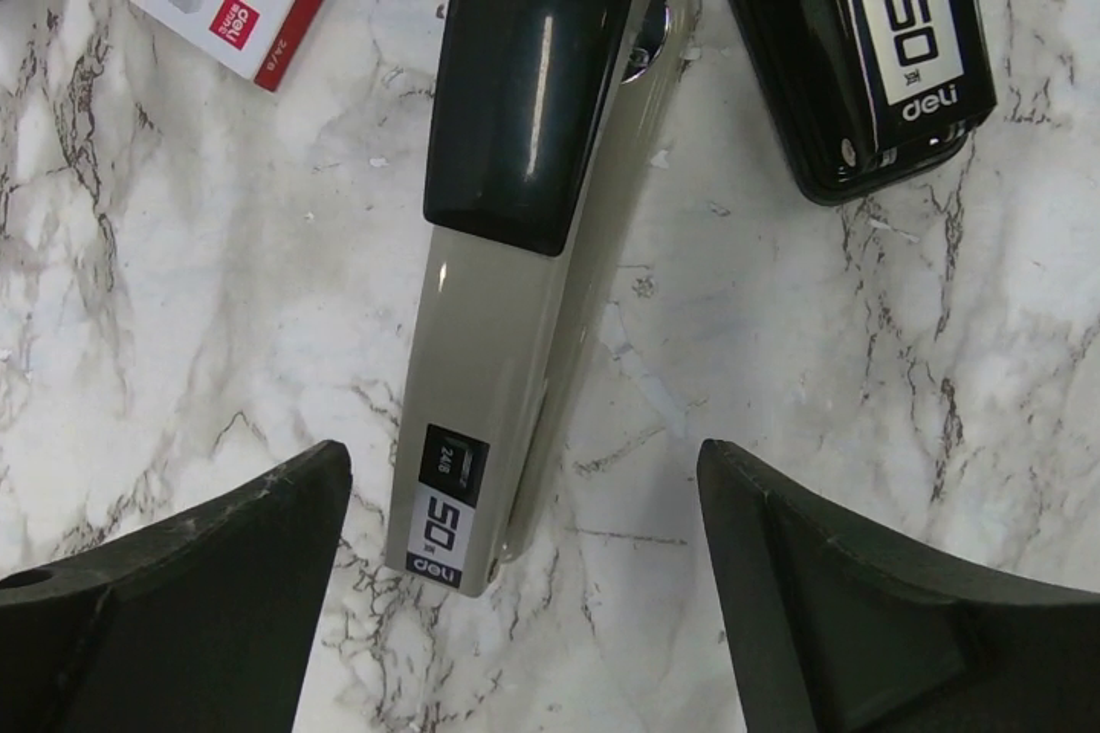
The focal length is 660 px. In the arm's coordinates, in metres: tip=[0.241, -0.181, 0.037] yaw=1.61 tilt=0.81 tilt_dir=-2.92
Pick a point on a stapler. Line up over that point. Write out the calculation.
Stapler: at (559, 67)
Going straight down, the gripper lands at: (527, 457)
Gap right in the picture ≈ 0.014 m
Gap up in the picture ≈ 0.070 m
Picture right, in the arm's axes = (cos(yaw), sin(yaw)) = (cos(1.61), sin(1.61)) = (-0.039, 0.999)
Picture up, in the arm's axes = (-sin(yaw), cos(yaw)) = (-0.999, -0.039)
Move = gap right × picture right + gap up × picture up = 0.014 × (-0.039, 0.999) + 0.070 × (-0.999, -0.039) = (-0.070, 0.011) m
New position = tip + move = (0.241, -0.181) + (-0.070, 0.011) = (0.171, -0.170) m
Distance to move = √((-0.070)² + 0.011²) = 0.071 m
Already lined up (within 0.02 m)? 0.071 ≥ 0.02, so no
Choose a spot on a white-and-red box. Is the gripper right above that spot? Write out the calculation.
White-and-red box: at (249, 31)
Going straight down, the gripper lands at: (527, 457)
Gap right in the picture ≈ -0.071 m
Gap up in the picture ≈ 0.100 m
Picture right, in the arm's axes = (cos(yaw), sin(yaw)) = (cos(1.61), sin(1.61)) = (-0.039, 0.999)
Picture up, in the arm's axes = (-sin(yaw), cos(yaw)) = (-0.999, -0.039)
Move = gap right × picture right + gap up × picture up = -0.071 × (-0.039, 0.999) + 0.100 × (-0.999, -0.039) = (-0.097, -0.075) m
New position = tip + move = (0.241, -0.181) + (-0.097, -0.075) = (0.144, -0.256) m
Distance to move = √((-0.097)² + (-0.075)²) = 0.123 m
Lined up (within 0.02 m)? 0.123 ≥ 0.02, so no
